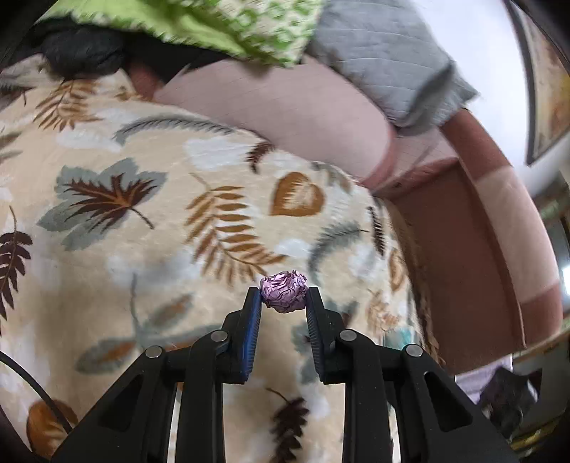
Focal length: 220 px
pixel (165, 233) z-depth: 22.8cm
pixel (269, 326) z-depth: 27.0cm
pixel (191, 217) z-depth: 26.0cm
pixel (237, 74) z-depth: 33.0cm
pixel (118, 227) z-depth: 19.3cm
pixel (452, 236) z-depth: 60.2cm
